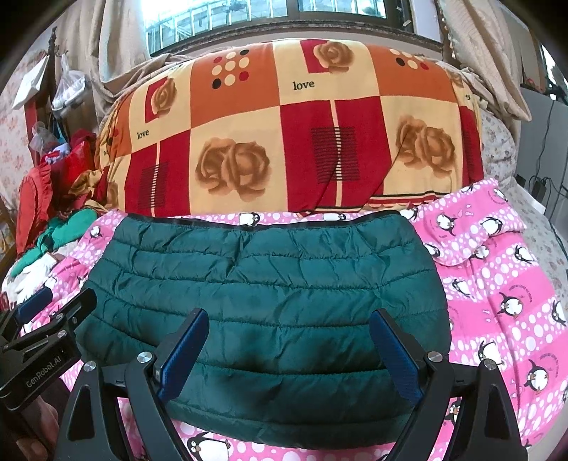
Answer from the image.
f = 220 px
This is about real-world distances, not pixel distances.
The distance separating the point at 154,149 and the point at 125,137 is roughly 16.1 centimeters.
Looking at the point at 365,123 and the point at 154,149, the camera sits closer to the point at 365,123.
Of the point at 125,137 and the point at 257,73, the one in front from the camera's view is the point at 257,73.
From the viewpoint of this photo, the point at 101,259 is 24.9 centimeters away.
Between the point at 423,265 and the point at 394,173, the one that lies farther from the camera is the point at 394,173.
